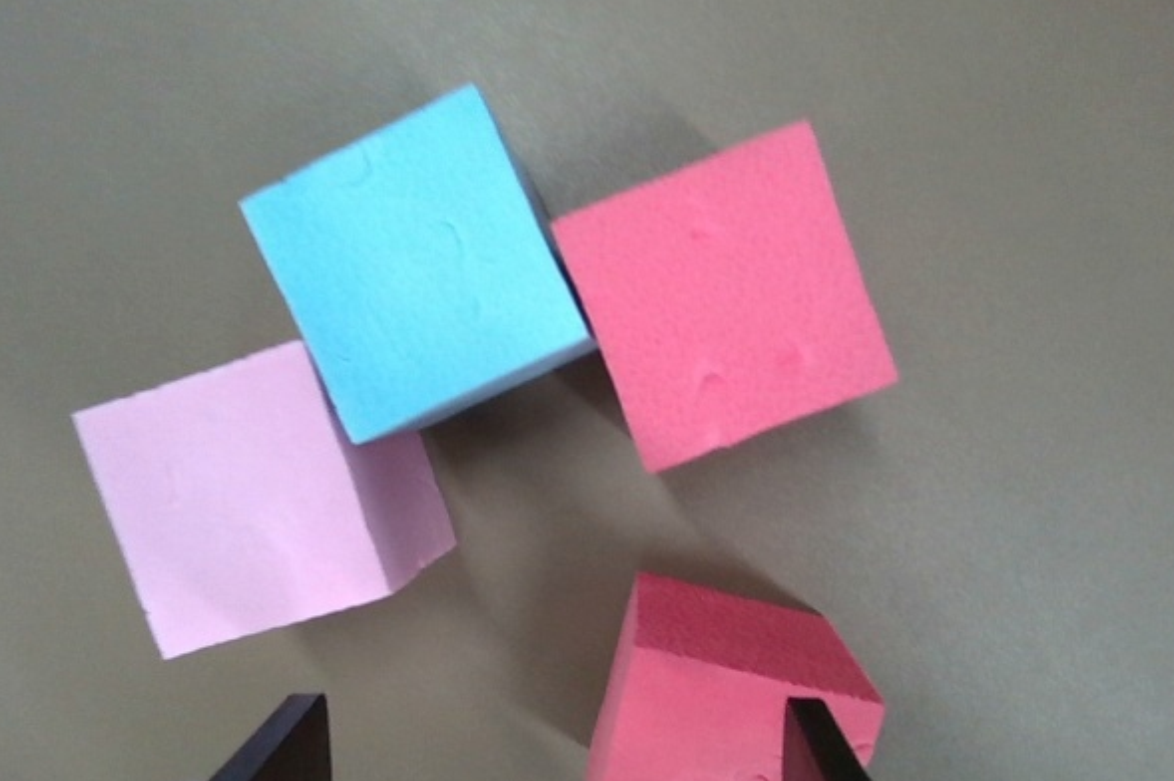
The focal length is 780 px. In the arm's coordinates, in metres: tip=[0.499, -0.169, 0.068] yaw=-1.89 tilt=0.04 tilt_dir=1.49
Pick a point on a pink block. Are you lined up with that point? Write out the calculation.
Pink block: at (260, 495)
Where the gripper would land: (580, 624)
Gap right in the image ≈ -0.069 m
Gap up in the image ≈ 0.051 m
Image right, in the arm's axes = (cos(yaw), sin(yaw)) = (cos(-1.89), sin(-1.89)) = (-0.314, -0.949)
Image up, in the arm's axes = (-sin(yaw), cos(yaw)) = (0.949, -0.314)
Move = gap right * image right + gap up * image up = -0.069 * (-0.314, -0.949) + 0.051 * (0.949, -0.314) = (0.070, 0.049) m
Goal = tip + move = (0.499, -0.169) + (0.070, 0.049) = (0.569, -0.120) m
Distance to move = sqrt(0.070^2 + 0.049^2) = 0.085 m
Lined up (within 0.02 m)? 0.085 >= 0.02, so no
